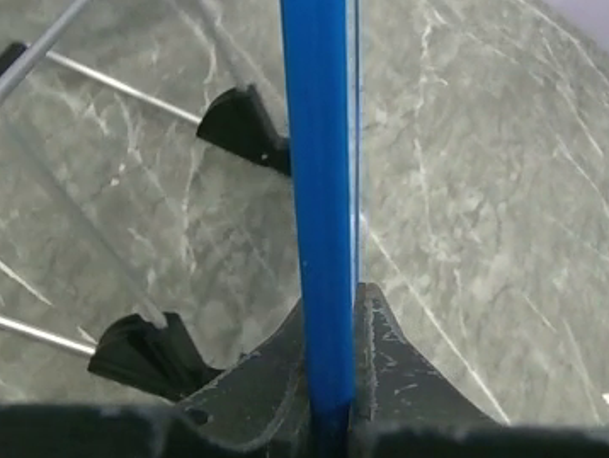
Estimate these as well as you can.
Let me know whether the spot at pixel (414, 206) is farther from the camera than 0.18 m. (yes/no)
Yes.
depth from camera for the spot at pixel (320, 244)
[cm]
6.8 cm.
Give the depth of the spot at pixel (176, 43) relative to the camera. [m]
0.420 m.
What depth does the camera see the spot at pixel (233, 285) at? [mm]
333 mm.
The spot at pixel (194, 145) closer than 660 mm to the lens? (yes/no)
Yes.
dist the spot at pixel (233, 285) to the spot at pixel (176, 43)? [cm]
17.3 cm.
